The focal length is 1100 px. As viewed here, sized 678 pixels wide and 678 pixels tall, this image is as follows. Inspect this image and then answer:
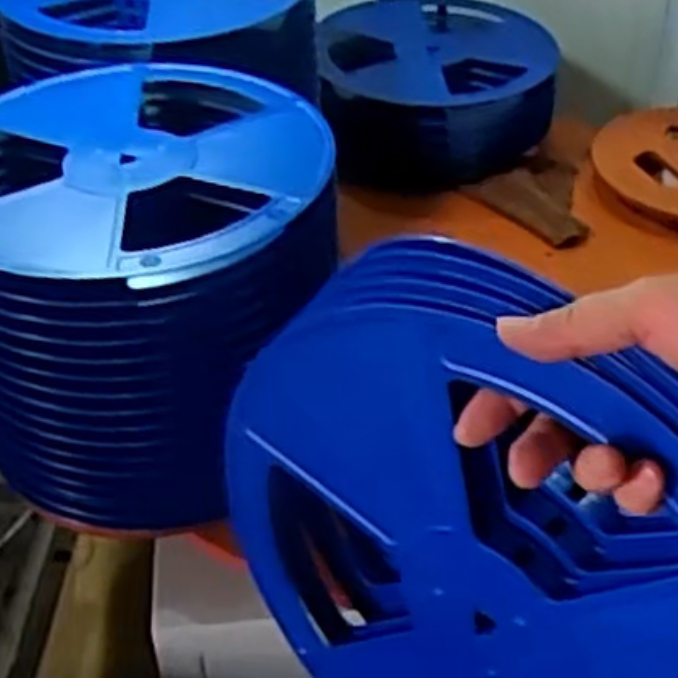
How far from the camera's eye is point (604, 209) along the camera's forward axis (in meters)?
1.327

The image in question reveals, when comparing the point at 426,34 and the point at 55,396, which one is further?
the point at 426,34

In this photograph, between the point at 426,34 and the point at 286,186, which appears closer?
the point at 286,186

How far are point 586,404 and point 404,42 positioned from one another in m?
1.137

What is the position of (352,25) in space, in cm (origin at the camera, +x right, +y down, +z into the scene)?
(2.0, -42.1, 150.5)

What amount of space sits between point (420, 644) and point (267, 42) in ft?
2.508

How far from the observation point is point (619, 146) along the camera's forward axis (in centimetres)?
139.8

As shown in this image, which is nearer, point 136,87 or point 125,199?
point 125,199

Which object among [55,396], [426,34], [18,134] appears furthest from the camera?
[426,34]

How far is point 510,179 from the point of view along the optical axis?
1.390 m

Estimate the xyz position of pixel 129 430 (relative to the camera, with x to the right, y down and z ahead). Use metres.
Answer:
(-0.159, 0.070, 0.854)

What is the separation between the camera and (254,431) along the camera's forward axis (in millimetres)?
551

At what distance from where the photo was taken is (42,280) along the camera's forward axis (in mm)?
777

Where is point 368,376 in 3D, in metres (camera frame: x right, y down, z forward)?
(0.013, 0.016, 0.474)

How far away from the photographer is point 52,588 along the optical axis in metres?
1.456

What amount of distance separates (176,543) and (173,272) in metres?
0.288

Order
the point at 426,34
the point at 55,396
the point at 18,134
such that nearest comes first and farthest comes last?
the point at 55,396
the point at 18,134
the point at 426,34

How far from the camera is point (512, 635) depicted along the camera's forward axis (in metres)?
0.494

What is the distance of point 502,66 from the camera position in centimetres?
139.1

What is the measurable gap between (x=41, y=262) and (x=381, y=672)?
38.0cm

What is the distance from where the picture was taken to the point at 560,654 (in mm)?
478

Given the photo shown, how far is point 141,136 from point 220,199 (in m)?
0.102

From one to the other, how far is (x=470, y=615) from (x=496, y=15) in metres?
1.180
